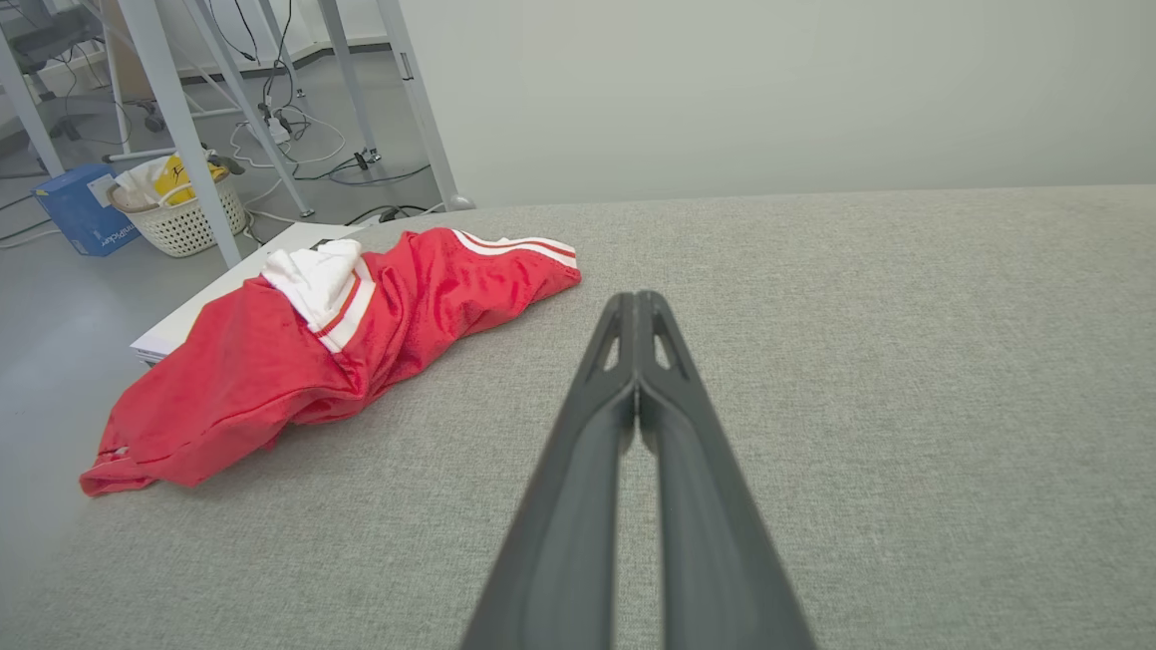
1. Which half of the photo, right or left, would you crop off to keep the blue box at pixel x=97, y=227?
right
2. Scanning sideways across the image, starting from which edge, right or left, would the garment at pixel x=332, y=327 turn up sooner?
left
